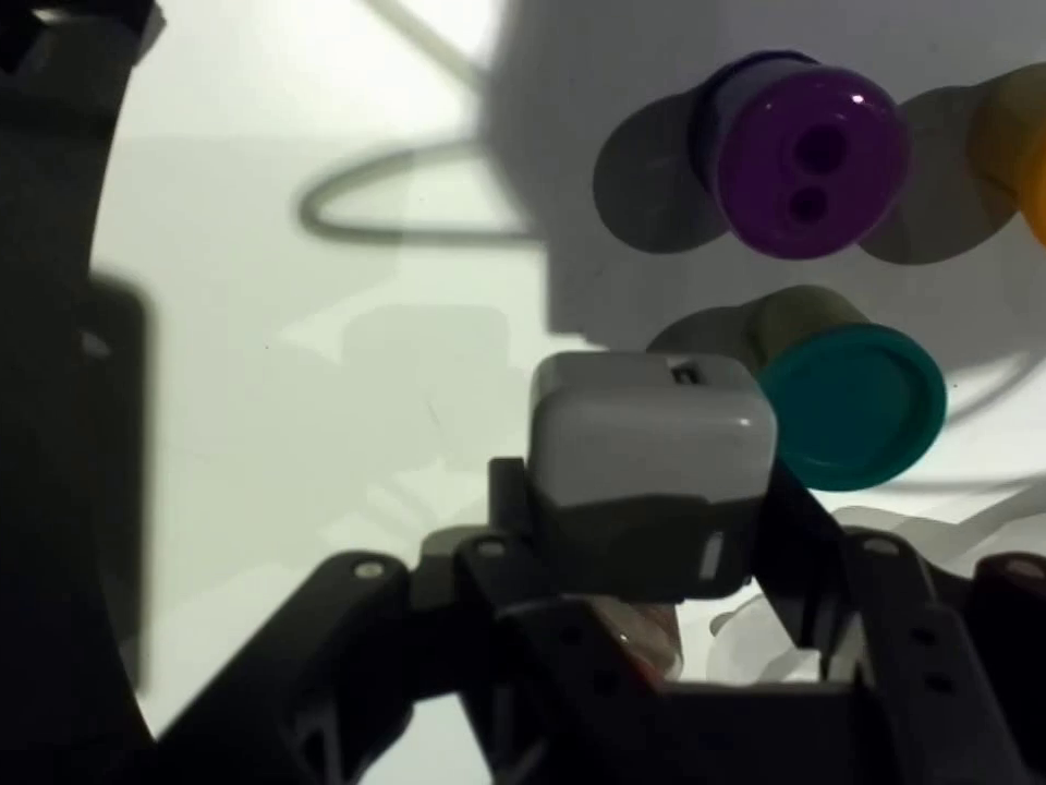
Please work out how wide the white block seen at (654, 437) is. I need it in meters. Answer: Something like 0.046 meters.
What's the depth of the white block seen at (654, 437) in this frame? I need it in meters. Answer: The white block seen at (654, 437) sits about 0.148 meters away.
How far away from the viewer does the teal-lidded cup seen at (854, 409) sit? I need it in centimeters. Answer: 22.5 centimeters.
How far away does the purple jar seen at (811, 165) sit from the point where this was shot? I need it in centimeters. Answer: Depth: 18.5 centimeters.
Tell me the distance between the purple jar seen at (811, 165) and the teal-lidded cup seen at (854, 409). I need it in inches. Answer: It's about 3.0 inches.
